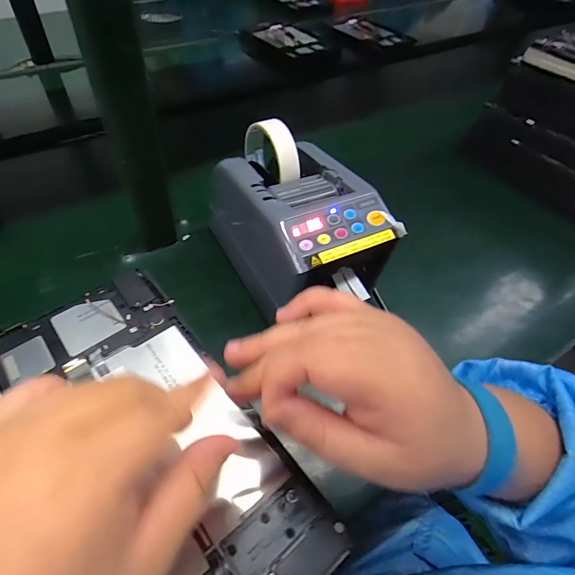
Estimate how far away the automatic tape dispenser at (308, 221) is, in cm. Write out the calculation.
Edges: (271, 118), (271, 324)
True span ≈ 21.2 cm
Apparent span = 324 − 118 = 206 px
Focal length ≈ 370 px
Depth = focal length × true span / apparent span = 370 × 21.2 / 206 = 38.1 cm
